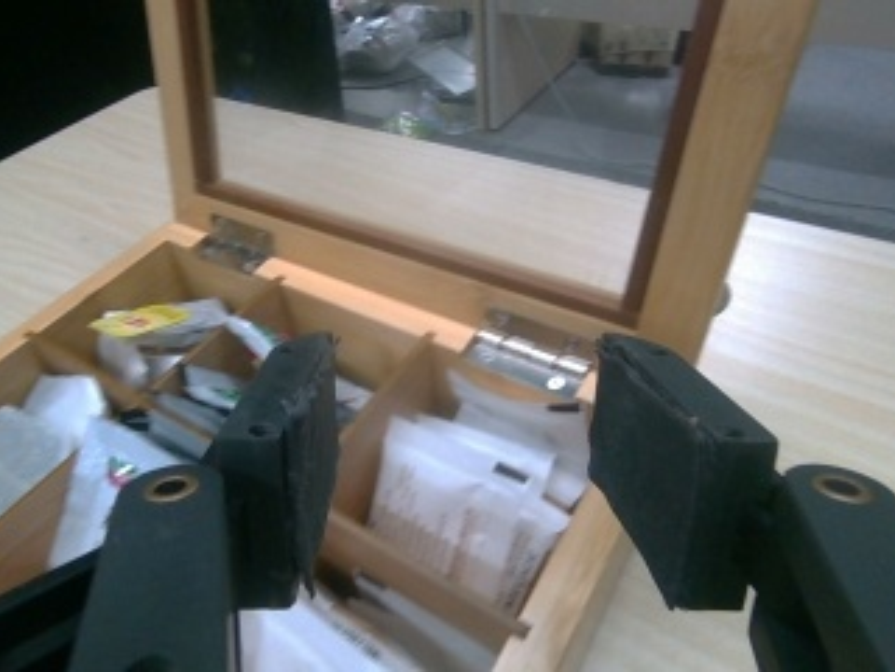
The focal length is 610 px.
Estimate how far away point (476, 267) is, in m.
0.202
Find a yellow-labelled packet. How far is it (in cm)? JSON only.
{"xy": [130, 323], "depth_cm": 23.5}
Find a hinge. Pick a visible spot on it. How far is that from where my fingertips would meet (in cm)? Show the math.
Where the fingertips would meet: pixel (458, 371), depth ~ 11.2 cm
Hinge: pixel (524, 348), depth ~ 19.6 cm
Ahead = object depth - fingertip depth = 19.6 - 11.2 = 8.4 cm
Right of the fingertips ~ 2.8 cm
Down from the fingertips ~ -0.2 cm
Straight-line distance = sqrt(ahead**2 + right**2 + down**2) = sqrt(8.4**2 + 2.8**2 + (-0.2)**2) = 8.9 cm
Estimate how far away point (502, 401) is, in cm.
19.7
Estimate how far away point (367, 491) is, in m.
0.196
